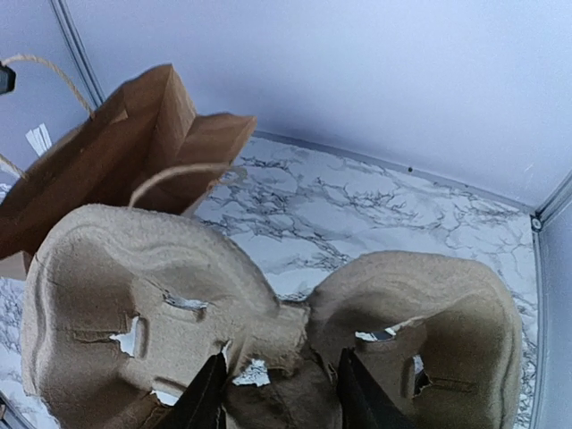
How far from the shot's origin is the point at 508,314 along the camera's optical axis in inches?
3.54

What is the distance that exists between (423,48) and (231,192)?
1.373ft

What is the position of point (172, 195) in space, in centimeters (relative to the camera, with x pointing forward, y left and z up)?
(24.3, 8.7, 1.4)

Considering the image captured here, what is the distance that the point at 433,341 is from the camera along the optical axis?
113 mm

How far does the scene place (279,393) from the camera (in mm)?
77

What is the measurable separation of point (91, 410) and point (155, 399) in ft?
0.098

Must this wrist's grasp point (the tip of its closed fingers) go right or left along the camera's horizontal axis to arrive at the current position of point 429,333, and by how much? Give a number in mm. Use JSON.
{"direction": "right", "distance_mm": 63}

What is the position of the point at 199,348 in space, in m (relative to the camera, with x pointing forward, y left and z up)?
(0.107, 0.030, -0.052)

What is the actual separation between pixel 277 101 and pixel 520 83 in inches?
18.19

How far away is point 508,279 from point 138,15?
2.911 feet

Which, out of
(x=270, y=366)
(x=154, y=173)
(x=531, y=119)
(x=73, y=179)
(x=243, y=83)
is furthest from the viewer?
(x=243, y=83)

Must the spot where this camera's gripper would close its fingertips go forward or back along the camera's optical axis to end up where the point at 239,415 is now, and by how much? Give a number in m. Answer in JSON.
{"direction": "back", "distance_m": 0.018}

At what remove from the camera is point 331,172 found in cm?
58.6

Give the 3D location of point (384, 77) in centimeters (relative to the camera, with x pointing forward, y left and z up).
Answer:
(47.2, -18.1, 23.0)

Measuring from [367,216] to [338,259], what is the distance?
0.102 metres

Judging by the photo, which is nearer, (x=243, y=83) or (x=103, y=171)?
(x=103, y=171)

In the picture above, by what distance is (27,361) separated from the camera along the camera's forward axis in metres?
0.085

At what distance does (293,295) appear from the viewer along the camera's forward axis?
17.66 inches

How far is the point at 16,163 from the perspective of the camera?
567 millimetres

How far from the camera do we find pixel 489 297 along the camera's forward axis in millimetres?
93

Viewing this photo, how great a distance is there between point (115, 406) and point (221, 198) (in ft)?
1.545

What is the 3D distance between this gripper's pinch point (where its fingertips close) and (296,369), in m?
0.016

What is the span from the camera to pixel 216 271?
8.4 cm

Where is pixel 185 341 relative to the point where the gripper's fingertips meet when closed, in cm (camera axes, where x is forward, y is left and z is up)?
(1.6, 3.7, 0.1)

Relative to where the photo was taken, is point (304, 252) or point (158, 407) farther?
point (304, 252)

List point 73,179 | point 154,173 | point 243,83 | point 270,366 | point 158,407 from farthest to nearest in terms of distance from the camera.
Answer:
point 243,83, point 154,173, point 73,179, point 158,407, point 270,366
